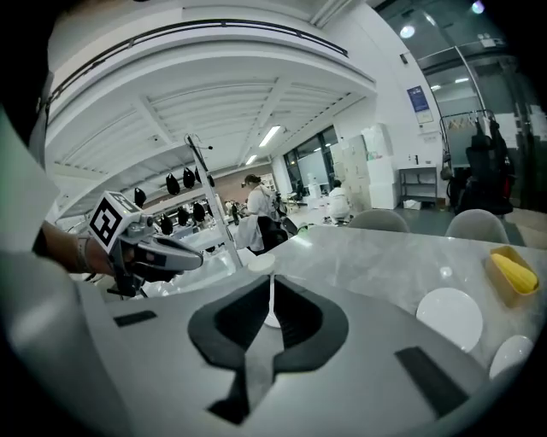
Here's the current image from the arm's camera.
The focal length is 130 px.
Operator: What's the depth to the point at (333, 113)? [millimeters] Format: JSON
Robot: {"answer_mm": 2722}
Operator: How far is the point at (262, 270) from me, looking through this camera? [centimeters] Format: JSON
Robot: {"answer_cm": 41.2}
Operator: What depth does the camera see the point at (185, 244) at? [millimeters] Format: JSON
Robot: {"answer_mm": 219}
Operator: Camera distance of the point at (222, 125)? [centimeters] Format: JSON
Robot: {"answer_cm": 243.6}
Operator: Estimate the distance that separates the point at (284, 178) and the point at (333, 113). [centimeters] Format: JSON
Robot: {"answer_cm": 288.8}
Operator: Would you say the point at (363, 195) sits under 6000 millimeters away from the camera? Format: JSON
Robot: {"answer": true}
